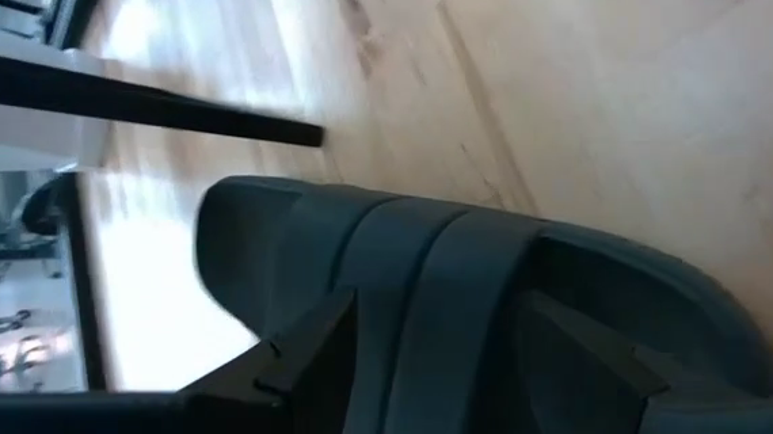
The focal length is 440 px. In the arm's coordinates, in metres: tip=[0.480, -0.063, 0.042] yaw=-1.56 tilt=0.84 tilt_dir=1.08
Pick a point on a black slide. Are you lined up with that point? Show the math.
Black slide: at (437, 259)
Spot straight below the gripper: (452, 306)
Offset right in the picture ~ -0.006 m
Offset up in the picture ~ 0.012 m
Picture right, in the arm's axes = (cos(yaw), sin(yaw)) = (cos(-1.56), sin(-1.56)) = (0.011, -1.000)
Picture up, in the arm's axes = (-sin(yaw), cos(yaw)) = (1.000, 0.011)
Move = offset right * picture right + offset up * picture up = -0.006 * (0.011, -1.000) + 0.012 * (1.000, 0.011) = (0.012, 0.006) m
Target = tip + move = (0.480, -0.063) + (0.012, 0.006) = (0.492, -0.057) m
Length of the move = sqrt(0.012**2 + 0.006**2) = 0.013 m
Lined up (within 0.02 m)? 0.013 < 0.02, so yes
